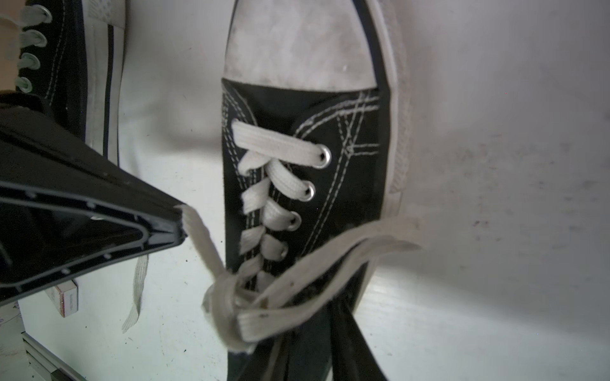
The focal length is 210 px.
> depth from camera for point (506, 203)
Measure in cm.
around 8.7 centimeters
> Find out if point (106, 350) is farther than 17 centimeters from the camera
yes
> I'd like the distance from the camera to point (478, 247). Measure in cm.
around 9.4 centimeters
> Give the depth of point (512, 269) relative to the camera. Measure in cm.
around 9.0 centimeters
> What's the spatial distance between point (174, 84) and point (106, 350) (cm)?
around 36.2 centimeters
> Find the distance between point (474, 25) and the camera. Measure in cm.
around 8.2 centimeters
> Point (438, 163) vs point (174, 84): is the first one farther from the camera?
no
